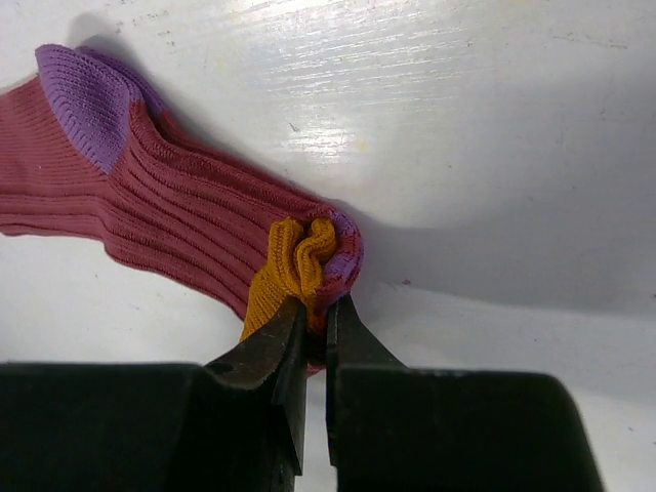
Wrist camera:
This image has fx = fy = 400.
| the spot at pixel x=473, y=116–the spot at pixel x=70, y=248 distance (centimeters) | 25.1 |
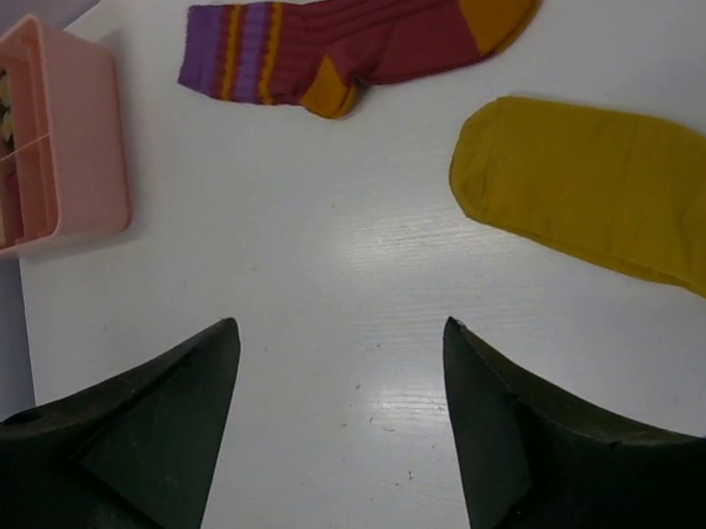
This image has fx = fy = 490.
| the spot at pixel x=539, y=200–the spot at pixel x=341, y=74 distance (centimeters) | 17.2 |
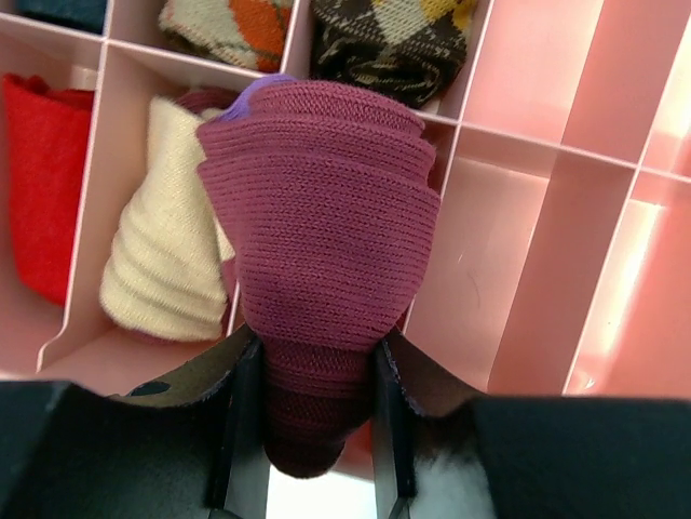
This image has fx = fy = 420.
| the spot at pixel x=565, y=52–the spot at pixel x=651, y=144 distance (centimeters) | 5.9 |
